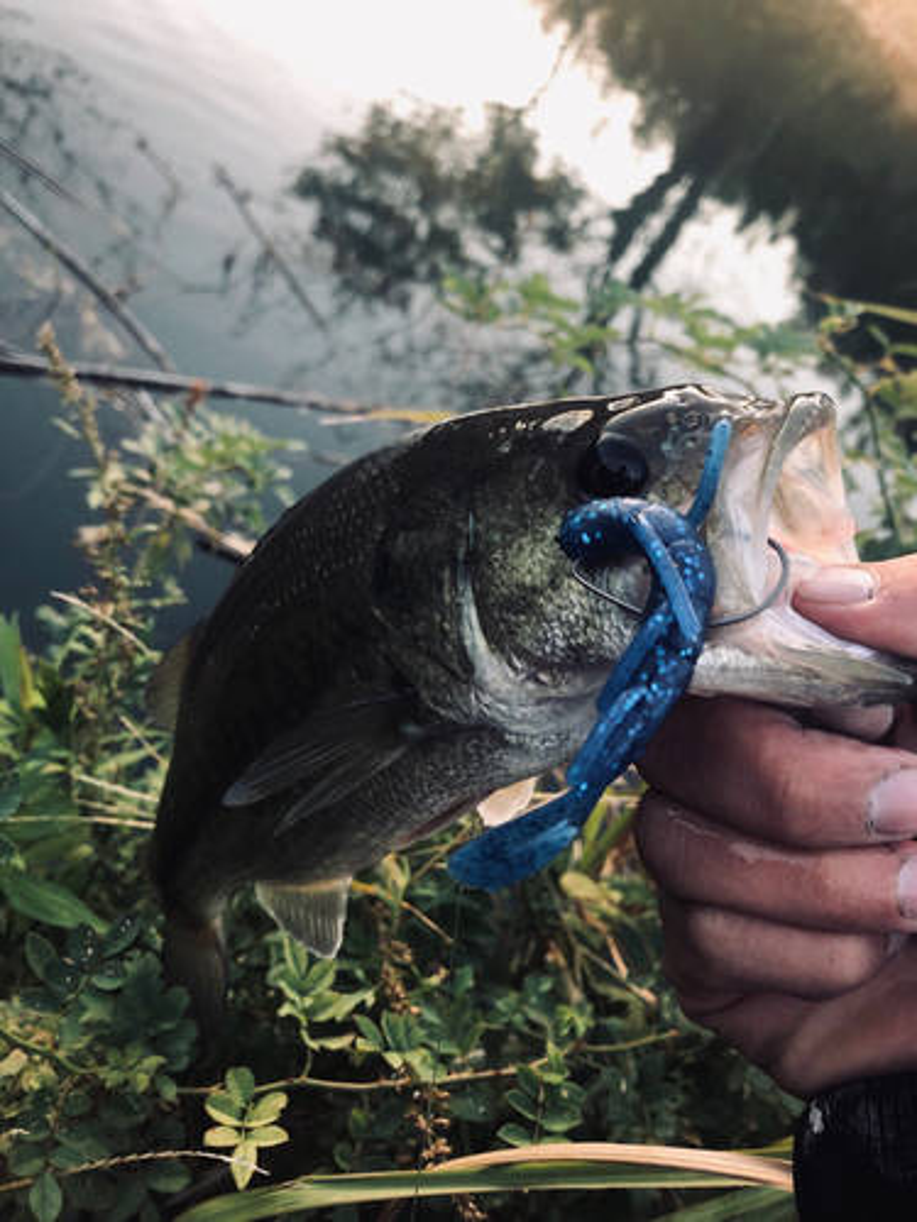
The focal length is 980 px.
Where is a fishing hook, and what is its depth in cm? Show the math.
Position in the image: (712, 621)
Edges: (585, 587), (786, 587)
Size in the image = 786 - 585 = 201 px
Real size ≈ 4.3 cm
Depth = focal length · real size / size in the image = 980 · 4.3 / 201 = 21.0 cm
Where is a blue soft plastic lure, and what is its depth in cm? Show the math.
Position in the image: (627, 680)
Edges: (495, 890), (725, 421)
Size in the image = √((725 - 495)² + (890 - 421)²) = 522 px
Real size ≈ 10.5 cm
Depth = focal length · real size / size in the image = 980 · 10.5 / 522 = 19.7 cm
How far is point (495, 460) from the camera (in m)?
0.253
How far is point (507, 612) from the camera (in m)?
0.244
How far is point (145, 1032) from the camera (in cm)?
30.6
